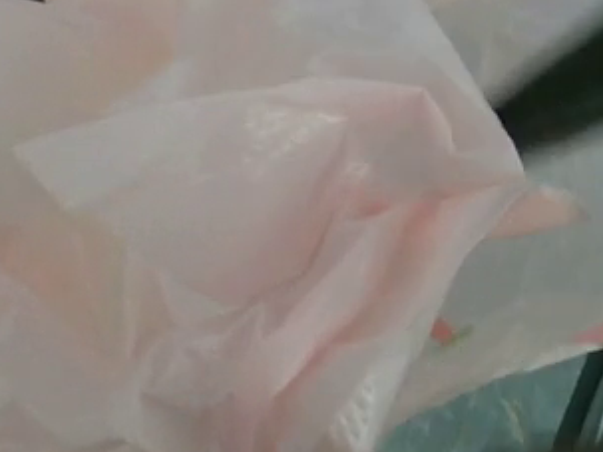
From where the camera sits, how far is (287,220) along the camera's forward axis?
12.8 centimetres

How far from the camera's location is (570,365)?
644 millimetres

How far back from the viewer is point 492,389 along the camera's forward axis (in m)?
0.582

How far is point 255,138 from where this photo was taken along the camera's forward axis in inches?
5.13

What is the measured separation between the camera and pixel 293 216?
128mm
